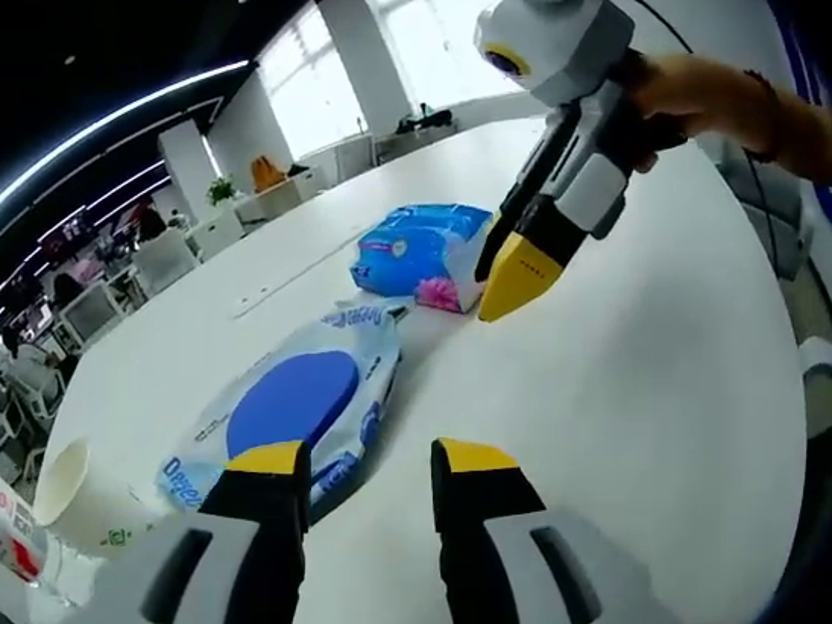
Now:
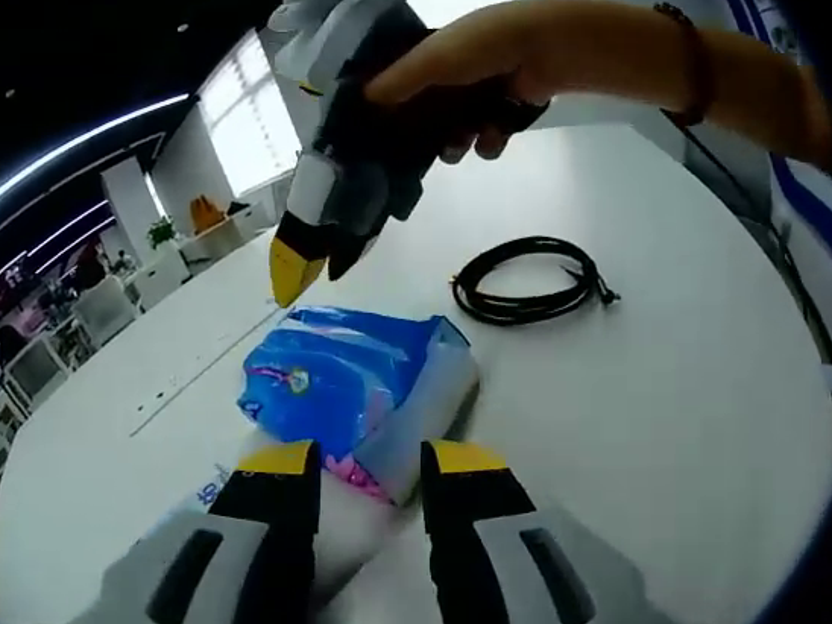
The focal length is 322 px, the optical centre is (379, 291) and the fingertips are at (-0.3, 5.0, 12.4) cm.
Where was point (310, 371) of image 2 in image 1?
[408, 241]
